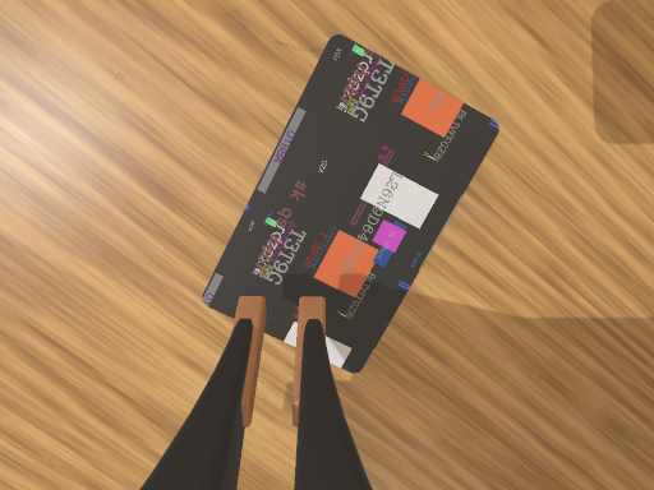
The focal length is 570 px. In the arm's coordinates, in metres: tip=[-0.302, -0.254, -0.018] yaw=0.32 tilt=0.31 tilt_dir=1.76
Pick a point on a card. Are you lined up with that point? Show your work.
Card: at (351, 200)
Spot straight below the gripper: (284, 284)
Error right in the picture ≈ 0.019 m
Error up in the picture ≈ 0.025 m
Picture right, in the arm's axes = (cos(yaw), sin(yaw)) = (cos(0.32), sin(0.32)) = (0.949, 0.315)
Picture up, in the arm's axes = (-sin(yaw), cos(yaw)) = (-0.315, 0.949)
Move = error right * picture right + error up * picture up = 0.019 * (0.949, 0.315) + 0.025 * (-0.315, 0.949) = (0.010, 0.030) m
New position = tip + move = (-0.302, -0.254) + (0.010, 0.030) = (-0.292, -0.224) m
Length of the move = sqrt(0.010^2 + 0.030^2) = 0.032 m
Lined up (within 0.02 m)? 0.032 >= 0.02, so no
